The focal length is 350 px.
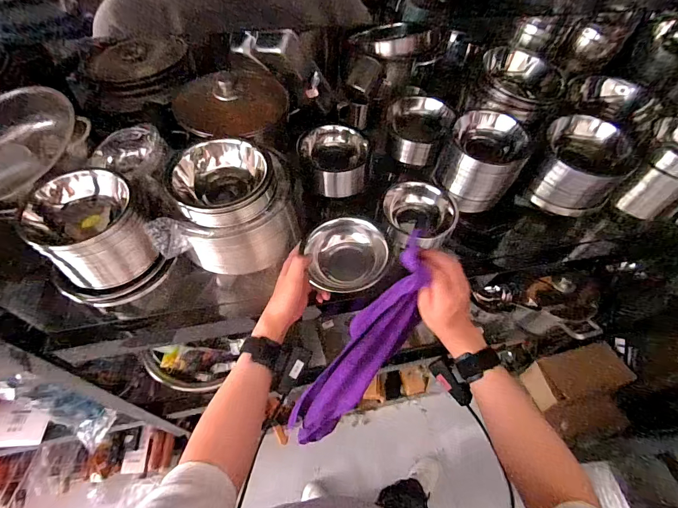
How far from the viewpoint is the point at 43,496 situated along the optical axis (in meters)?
1.095

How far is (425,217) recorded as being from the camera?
605 mm

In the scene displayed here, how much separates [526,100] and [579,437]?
1.151 meters

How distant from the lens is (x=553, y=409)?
125.3cm

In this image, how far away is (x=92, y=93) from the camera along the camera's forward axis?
69.7 cm

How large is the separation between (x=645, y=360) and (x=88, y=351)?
159.4 centimetres

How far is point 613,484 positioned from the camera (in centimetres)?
108.7

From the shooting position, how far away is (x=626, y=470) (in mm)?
1061

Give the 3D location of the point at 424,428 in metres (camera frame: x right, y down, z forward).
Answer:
(0.347, 0.707, 1.406)

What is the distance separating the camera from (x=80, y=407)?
771mm

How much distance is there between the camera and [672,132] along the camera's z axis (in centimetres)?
59.1

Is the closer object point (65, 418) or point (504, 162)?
point (504, 162)

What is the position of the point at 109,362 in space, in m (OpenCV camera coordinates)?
(-0.506, 0.239, 0.766)

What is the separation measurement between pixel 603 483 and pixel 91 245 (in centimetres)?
154.0

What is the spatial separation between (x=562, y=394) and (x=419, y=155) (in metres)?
1.071

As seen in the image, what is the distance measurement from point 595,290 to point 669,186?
0.399 meters

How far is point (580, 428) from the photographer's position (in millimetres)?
1183

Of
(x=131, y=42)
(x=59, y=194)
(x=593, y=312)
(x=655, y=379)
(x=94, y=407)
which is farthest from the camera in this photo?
(x=655, y=379)

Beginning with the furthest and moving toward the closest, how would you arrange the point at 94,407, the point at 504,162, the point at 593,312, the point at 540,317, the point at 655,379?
the point at 655,379
the point at 540,317
the point at 593,312
the point at 94,407
the point at 504,162

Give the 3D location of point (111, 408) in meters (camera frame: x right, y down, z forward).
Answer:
(-0.530, 0.360, 0.809)

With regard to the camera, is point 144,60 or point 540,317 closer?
point 144,60

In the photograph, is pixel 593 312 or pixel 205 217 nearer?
pixel 205 217

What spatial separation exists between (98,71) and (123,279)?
45.4cm
